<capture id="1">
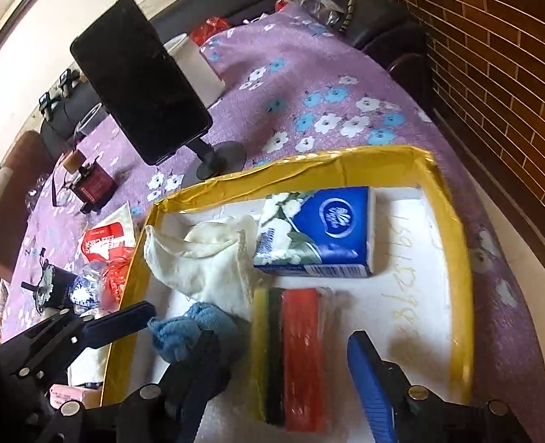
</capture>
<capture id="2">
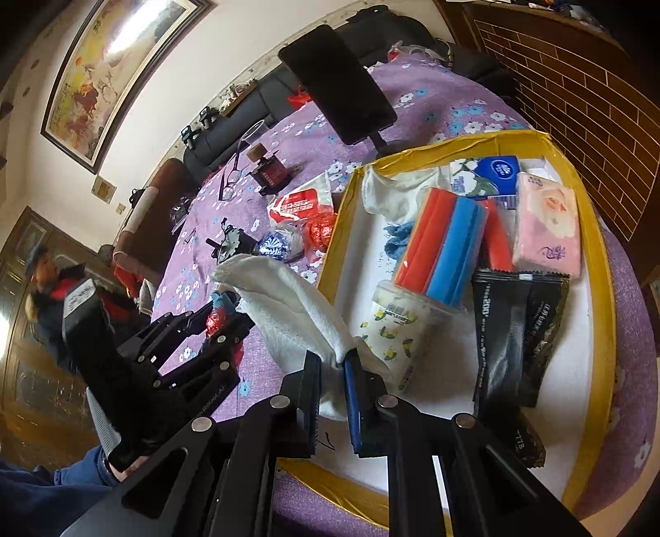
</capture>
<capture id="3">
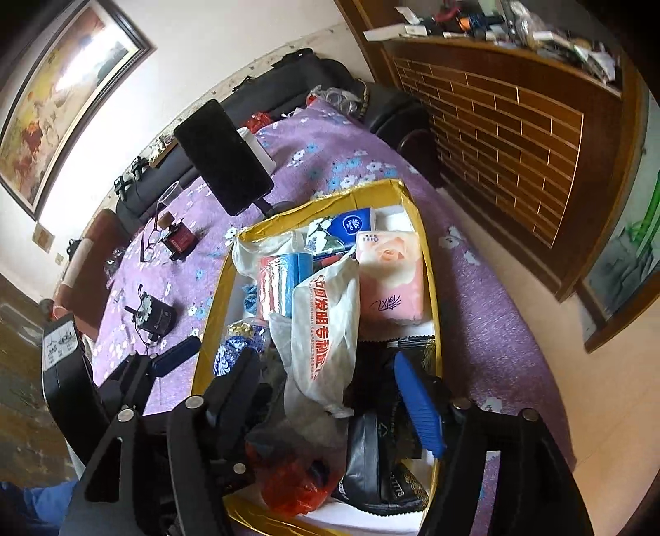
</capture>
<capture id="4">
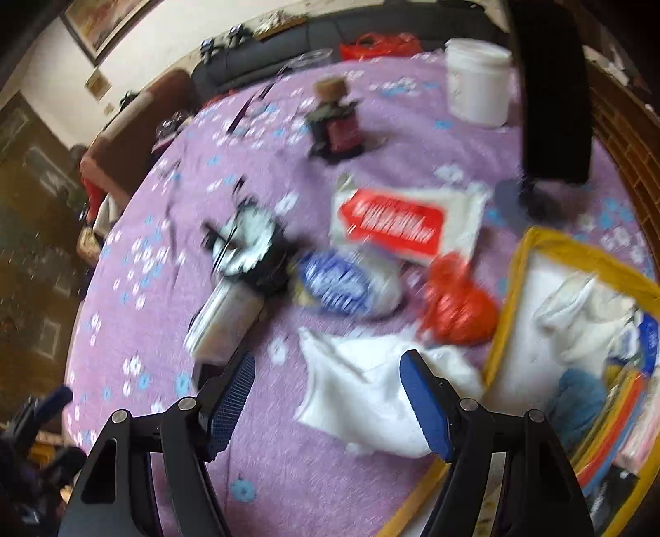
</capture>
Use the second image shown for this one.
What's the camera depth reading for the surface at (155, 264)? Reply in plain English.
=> Judging by eye, the surface at (155, 264) is 53.7 inches from the camera.
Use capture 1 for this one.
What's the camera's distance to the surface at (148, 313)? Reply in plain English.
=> The camera is separated from the surface at (148, 313) by 6.9 inches.
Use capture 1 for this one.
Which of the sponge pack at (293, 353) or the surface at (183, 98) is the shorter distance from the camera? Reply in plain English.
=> Comparing the sponge pack at (293, 353) and the surface at (183, 98), the smaller distance from the camera belongs to the sponge pack at (293, 353).
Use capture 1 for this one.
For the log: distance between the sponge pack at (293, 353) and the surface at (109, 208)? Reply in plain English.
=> Going straight from the sponge pack at (293, 353) to the surface at (109, 208) covers 13.5 inches.
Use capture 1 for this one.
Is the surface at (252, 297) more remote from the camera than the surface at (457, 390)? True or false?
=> true
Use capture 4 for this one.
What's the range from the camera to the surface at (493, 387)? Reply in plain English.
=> The surface at (493, 387) has a depth from the camera of 5.2 inches.
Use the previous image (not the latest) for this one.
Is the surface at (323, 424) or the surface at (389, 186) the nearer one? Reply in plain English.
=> Between the surface at (323, 424) and the surface at (389, 186), the one that comes first in depth is the surface at (323, 424).
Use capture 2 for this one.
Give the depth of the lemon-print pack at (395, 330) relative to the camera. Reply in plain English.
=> Relative to the camera, the lemon-print pack at (395, 330) sits at a depth of 7.0 inches.
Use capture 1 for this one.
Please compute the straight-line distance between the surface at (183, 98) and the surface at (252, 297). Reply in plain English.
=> As the crow flies, the surface at (183, 98) to the surface at (252, 297) is 6.8 inches.
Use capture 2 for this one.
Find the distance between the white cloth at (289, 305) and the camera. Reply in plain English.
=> From where the picture was taken, the white cloth at (289, 305) is about 5.1 inches away.
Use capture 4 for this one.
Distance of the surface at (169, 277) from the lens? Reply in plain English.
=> From where the picture was taken, the surface at (169, 277) is about 10.4 inches away.
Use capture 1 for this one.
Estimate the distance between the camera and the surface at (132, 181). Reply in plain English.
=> The range from the camera to the surface at (132, 181) is 14.5 inches.
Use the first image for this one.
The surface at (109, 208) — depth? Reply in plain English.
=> The camera sees the surface at (109, 208) at a depth of 14.3 inches.
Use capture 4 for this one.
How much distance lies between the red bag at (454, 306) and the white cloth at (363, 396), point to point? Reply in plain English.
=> The vector from the red bag at (454, 306) to the white cloth at (363, 396) has a length of 2.9 inches.
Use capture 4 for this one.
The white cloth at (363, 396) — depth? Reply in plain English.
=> Relative to the camera, the white cloth at (363, 396) sits at a depth of 4.7 inches.
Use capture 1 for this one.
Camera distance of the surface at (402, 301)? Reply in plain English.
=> The depth of the surface at (402, 301) is 5.7 inches.
